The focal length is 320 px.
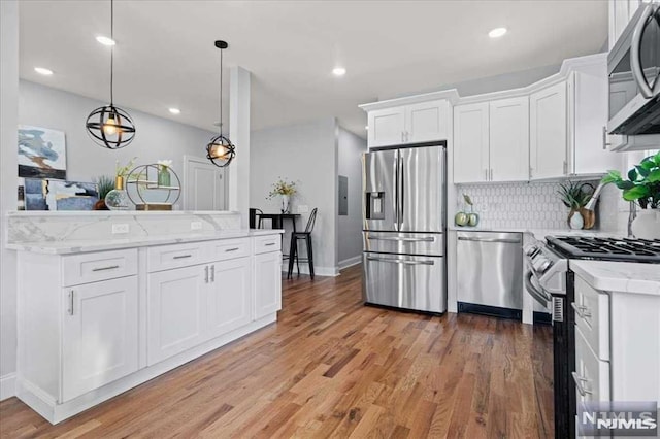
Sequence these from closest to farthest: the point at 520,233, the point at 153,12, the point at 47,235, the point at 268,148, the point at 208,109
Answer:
the point at 47,235
the point at 153,12
the point at 520,233
the point at 208,109
the point at 268,148

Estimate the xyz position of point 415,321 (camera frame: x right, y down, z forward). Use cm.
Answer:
(90, 107, 337)

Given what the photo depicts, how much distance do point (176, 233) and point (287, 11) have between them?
217cm

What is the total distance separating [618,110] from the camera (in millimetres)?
1624

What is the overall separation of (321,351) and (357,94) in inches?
141

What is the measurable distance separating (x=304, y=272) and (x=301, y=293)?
155 cm

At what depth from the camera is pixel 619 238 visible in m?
1.87

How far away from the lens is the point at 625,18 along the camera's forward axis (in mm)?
2072

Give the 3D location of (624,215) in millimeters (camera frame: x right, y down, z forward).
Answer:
(2273, -28, 2467)

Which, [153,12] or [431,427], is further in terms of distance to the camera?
[153,12]

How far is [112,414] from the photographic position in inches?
69.9

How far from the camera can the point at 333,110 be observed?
5.45 metres

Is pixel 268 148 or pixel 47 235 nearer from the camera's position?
pixel 47 235

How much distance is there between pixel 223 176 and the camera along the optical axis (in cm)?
750

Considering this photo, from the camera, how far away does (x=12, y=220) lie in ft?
6.52

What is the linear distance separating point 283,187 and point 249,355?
400cm

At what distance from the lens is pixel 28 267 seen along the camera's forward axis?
6.32 ft

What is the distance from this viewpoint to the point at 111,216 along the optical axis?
7.89 feet

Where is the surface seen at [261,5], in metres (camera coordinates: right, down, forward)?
(-0.57, -1.77, 2.64)

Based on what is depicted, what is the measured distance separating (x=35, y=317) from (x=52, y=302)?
0.27 metres

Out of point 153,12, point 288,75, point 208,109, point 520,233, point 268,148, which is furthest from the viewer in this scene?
point 268,148

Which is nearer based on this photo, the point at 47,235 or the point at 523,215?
the point at 47,235

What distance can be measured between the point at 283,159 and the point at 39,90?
3.70 m
